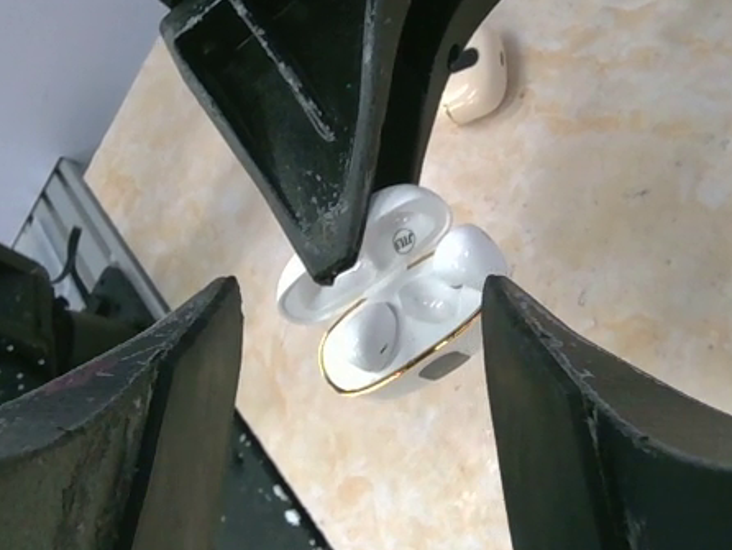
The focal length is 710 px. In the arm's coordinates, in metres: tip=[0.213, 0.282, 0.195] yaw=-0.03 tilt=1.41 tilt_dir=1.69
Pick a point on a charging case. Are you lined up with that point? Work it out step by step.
Charging case: at (407, 327)
Going straight down, the gripper lands at: (458, 327)
Gap right in the picture ~ -0.014 m
Gap up in the picture ~ 0.003 m
Picture right, in the arm's axes = (cos(yaw), sin(yaw)) = (cos(-0.03), sin(-0.03)) = (1.000, -0.030)
Picture up, in the arm's axes = (-sin(yaw), cos(yaw)) = (0.030, 1.000)
Move = gap right * picture right + gap up * picture up = -0.014 * (1.000, -0.030) + 0.003 * (0.030, 1.000) = (-0.014, 0.003) m
Goal = tip + move = (0.213, 0.282) + (-0.014, 0.003) = (0.199, 0.285) m
Length of the move = sqrt((-0.014)**2 + 0.003**2) = 0.014 m
Lined up (within 0.02 m)? 0.014 < 0.02, so yes
